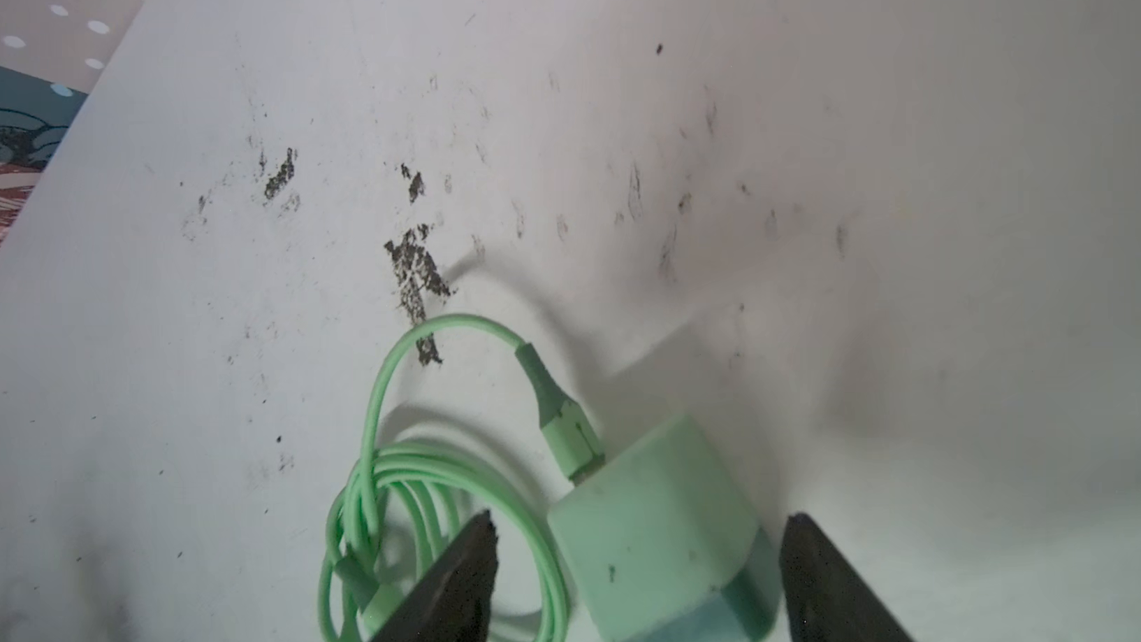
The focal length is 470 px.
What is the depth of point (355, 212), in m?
0.182
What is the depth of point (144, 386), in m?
0.251
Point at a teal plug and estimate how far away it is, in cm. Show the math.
Pixel: (669, 556)
Edge pixels: (590, 613), (757, 517)
Size in pixels = √((757 − 590)² + (613 − 517)²) = 193 px
Real size ≈ 4.3 cm
Distance = focal length × real size ÷ size in pixels = 470 × 4.3 ÷ 193 = 10.5 cm
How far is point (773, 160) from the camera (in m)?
0.118
